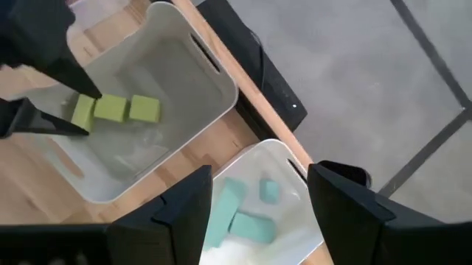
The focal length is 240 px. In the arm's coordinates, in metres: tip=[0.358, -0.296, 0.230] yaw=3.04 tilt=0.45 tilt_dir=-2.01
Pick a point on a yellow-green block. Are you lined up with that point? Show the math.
Yellow-green block: at (110, 107)
Going straight down, the gripper lands at: (221, 157)
Gap right in the picture ≈ -0.139 m
Gap up in the picture ≈ 0.063 m
Picture right, in the arm's axes = (cos(yaw), sin(yaw)) = (cos(3.04), sin(3.04)) = (-0.995, 0.101)
Picture up, in the arm's axes = (-sin(yaw), cos(yaw)) = (-0.101, -0.995)
Move = gap right * picture right + gap up * picture up = -0.139 * (-0.995, 0.101) + 0.063 * (-0.101, -0.995) = (0.132, -0.077) m
Goal = tip + move = (0.358, -0.296) + (0.132, -0.077) = (0.490, -0.373) m
Distance to move = sqrt(0.132^2 + (-0.077)^2) = 0.153 m
Lined up (within 0.02 m)? 0.153 >= 0.02, so no
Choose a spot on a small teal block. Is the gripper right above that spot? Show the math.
Small teal block: at (269, 187)
Going straight down, the gripper lands at: (221, 157)
Gap right in the picture ≈ 0.070 m
Gap up in the picture ≈ -0.044 m
Picture right, in the arm's axes = (cos(yaw), sin(yaw)) = (cos(3.04), sin(3.04)) = (-0.995, 0.101)
Picture up, in the arm's axes = (-sin(yaw), cos(yaw)) = (-0.101, -0.995)
Move = gap right * picture right + gap up * picture up = 0.070 * (-0.995, 0.101) + (-0.044) * (-0.101, -0.995) = (-0.065, 0.051) m
Goal = tip + move = (0.358, -0.296) + (-0.065, 0.051) = (0.293, -0.245) m
Distance to move = sqrt((-0.065)^2 + 0.051^2) = 0.083 m
Lined up (within 0.02 m)? 0.083 >= 0.02, so no
